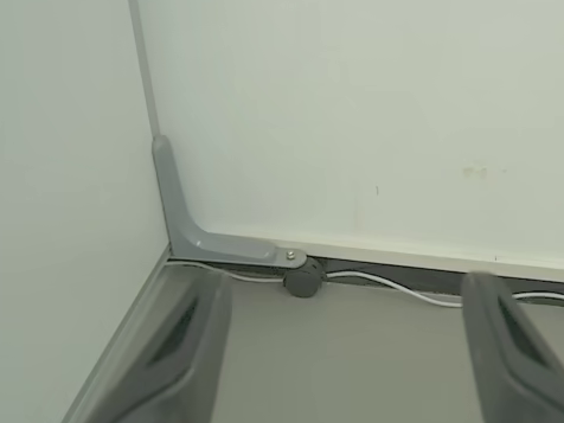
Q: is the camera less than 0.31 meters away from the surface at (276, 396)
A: No
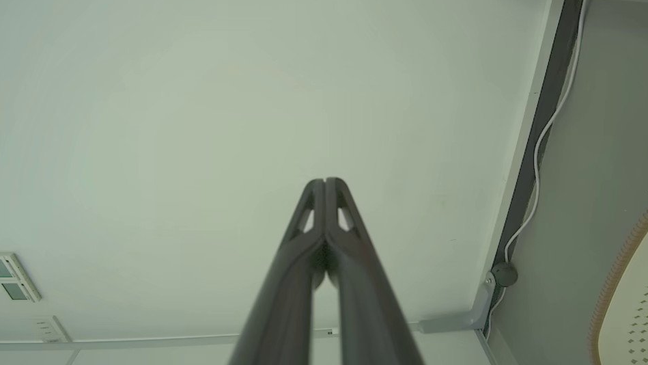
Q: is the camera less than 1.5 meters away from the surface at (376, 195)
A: Yes
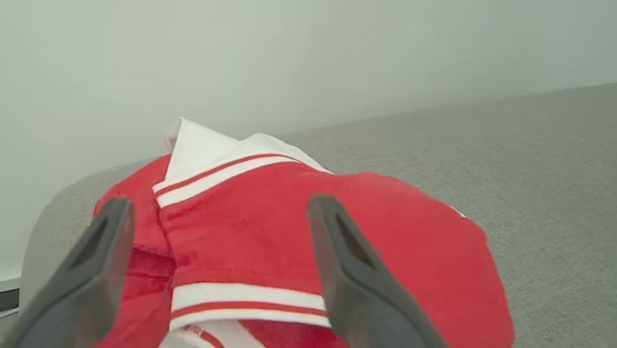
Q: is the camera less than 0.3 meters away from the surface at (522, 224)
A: No
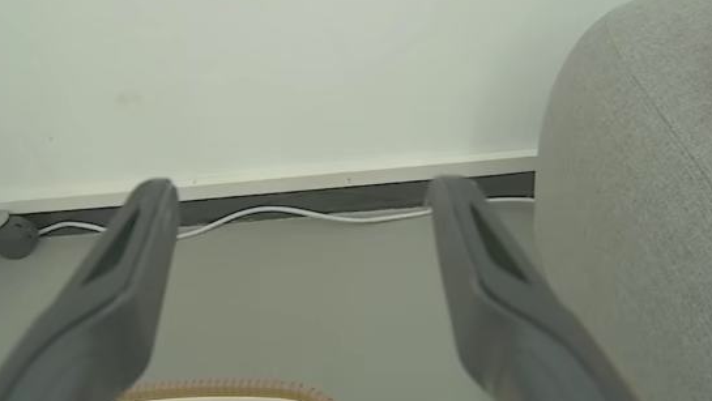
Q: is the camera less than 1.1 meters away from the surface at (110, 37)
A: Yes
